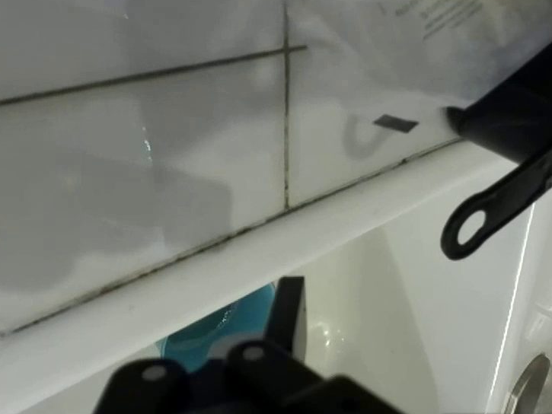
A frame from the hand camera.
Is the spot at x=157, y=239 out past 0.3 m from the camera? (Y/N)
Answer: N
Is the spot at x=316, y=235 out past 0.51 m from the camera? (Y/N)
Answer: N
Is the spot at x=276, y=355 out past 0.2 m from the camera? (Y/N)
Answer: N
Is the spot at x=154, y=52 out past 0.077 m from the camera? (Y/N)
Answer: Y
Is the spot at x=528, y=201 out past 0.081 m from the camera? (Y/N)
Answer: Y
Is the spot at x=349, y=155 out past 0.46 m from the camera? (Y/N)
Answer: N
